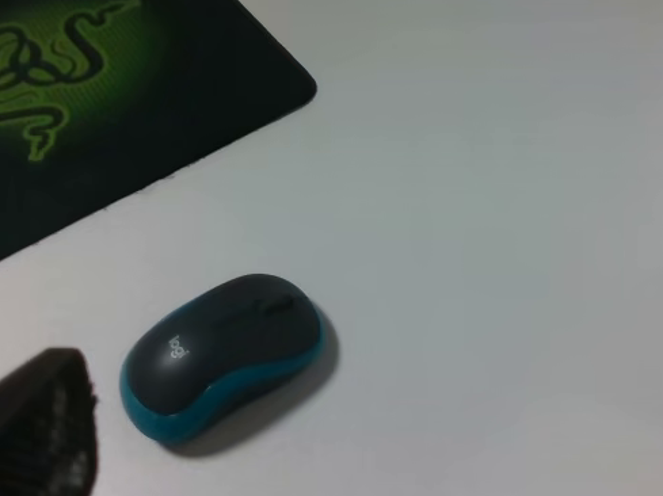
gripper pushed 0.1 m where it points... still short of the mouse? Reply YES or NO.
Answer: YES.
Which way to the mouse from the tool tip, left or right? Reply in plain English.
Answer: Easy: left.
